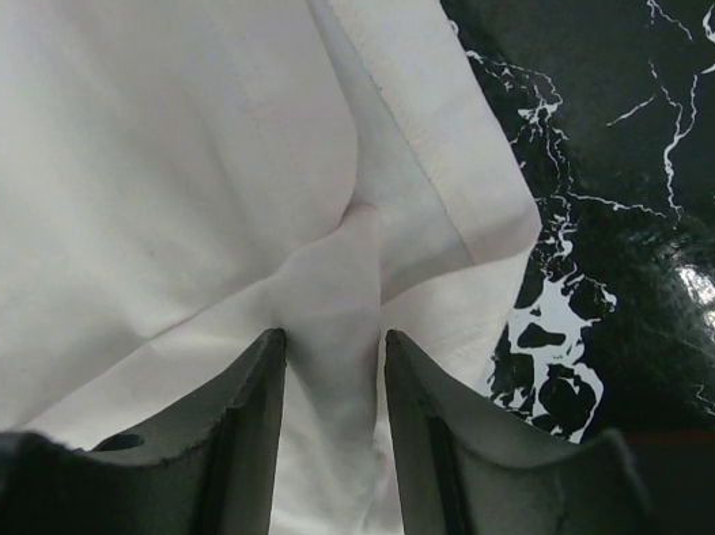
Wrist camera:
How far is the point at (98, 378) from where the picture was taken?
166 millimetres
How far from the camera would you say the point at (687, 341) is?
201 millimetres
Less than 400 millimetres from the camera: is that where the point at (699, 72) is? Return a boolean.
true
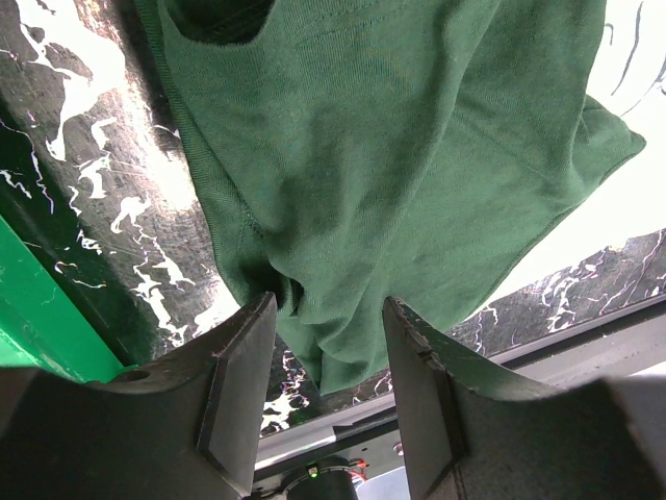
How far is the point at (152, 72) from where the picture was taken?
144 millimetres
How far from the camera would you say the point at (483, 32) is?
148 millimetres
Less than 60 millimetres from the camera: is that where the point at (436, 80) is? Return a boolean.
false
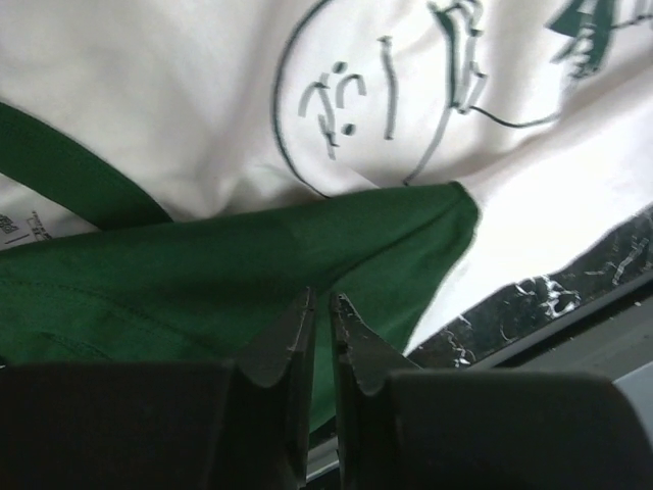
How far is the point at (40, 127) from where the picture was taken?
134 millimetres
How far from the camera would you say the point at (629, 293) is?
321 millimetres
Less than 200 millimetres from the camera: is that where the point at (396, 205) is? Return a boolean.
true
